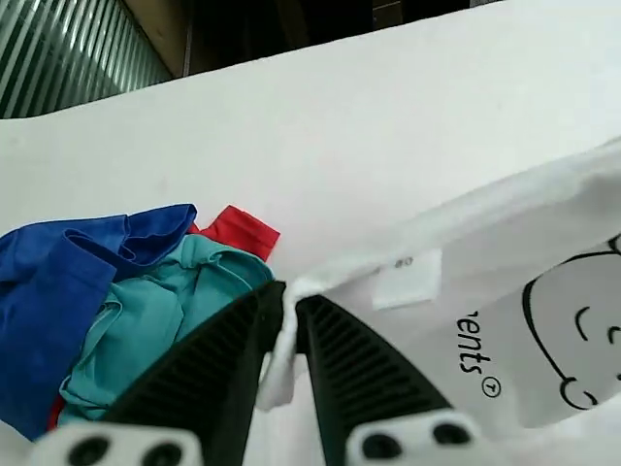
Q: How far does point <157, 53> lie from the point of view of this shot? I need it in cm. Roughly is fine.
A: 128cm or so.
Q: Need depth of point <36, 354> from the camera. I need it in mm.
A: The camera is 312mm from point <36, 354>.
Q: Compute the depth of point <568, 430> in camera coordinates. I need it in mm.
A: Point <568, 430> sits about 291mm away.
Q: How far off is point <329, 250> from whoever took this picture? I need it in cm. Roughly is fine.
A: The depth is 39cm.
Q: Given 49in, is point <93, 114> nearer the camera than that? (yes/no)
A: Yes
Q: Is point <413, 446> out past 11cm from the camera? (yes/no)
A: No
